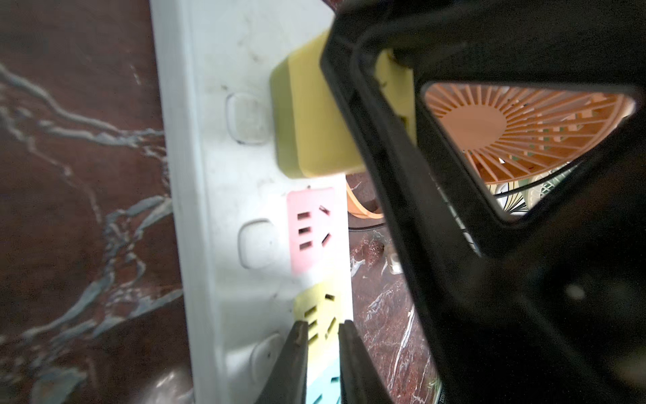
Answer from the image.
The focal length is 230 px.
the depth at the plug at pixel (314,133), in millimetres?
79 millimetres
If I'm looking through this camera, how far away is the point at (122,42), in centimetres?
7.7 centimetres
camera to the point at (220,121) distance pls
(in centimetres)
7.7 centimetres
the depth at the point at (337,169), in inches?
3.0 inches
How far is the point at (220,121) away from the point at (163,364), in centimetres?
8.8 centimetres
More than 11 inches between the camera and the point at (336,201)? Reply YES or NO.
NO
